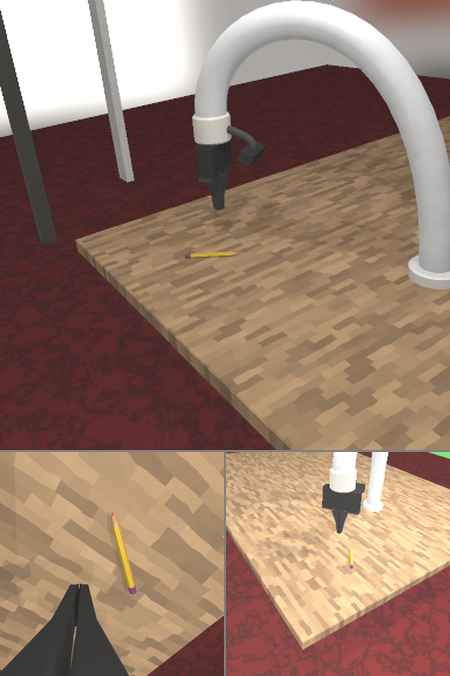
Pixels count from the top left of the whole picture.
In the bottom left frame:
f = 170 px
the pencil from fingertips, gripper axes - right 44 mm, up 1 mm and forward 73 mm
